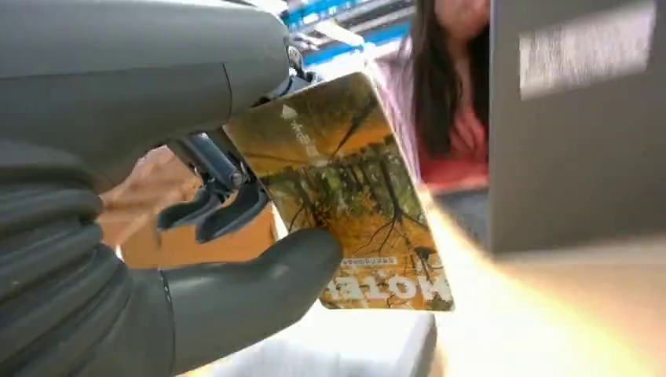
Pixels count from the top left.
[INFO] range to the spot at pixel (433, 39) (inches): 25
